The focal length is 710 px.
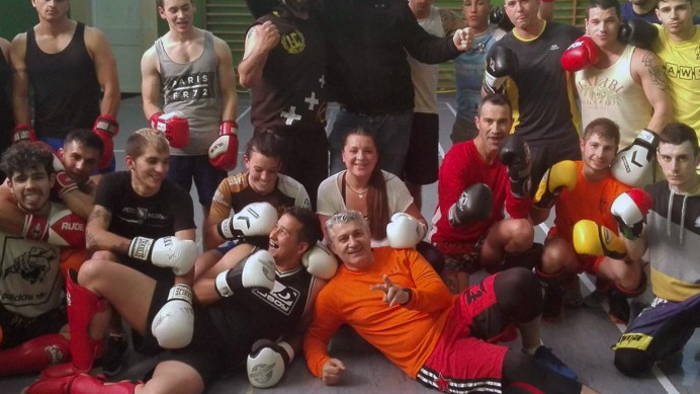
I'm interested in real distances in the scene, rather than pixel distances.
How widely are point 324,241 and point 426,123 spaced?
122 cm

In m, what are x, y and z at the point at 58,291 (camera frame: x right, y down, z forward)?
(-1.31, 0.42, 3.22)

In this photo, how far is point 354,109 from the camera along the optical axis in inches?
153

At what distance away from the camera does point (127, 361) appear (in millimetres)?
3185

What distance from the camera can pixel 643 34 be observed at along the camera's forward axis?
11.2 ft

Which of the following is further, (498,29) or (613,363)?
(498,29)

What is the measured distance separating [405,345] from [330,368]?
1.05ft

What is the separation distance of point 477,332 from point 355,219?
69cm

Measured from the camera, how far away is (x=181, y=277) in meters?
2.94

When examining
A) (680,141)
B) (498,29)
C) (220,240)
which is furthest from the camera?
(498,29)

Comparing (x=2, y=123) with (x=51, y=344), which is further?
(x=2, y=123)

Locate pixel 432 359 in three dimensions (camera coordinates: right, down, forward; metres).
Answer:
(0.33, 0.65, 2.90)

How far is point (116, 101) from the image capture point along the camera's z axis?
147 inches

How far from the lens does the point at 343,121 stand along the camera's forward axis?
12.9 feet

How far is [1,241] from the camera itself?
10.1ft

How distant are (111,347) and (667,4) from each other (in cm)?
296

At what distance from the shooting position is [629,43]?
137 inches

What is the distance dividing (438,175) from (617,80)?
1.12 meters

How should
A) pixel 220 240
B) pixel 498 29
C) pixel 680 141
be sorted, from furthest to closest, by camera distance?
pixel 498 29 > pixel 220 240 > pixel 680 141

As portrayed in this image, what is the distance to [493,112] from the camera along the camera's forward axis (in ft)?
11.2

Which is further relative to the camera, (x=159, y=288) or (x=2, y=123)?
(x=2, y=123)

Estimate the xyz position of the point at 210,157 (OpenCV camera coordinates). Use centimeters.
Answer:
(-70, -20, 355)

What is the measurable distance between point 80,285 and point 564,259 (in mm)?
2184
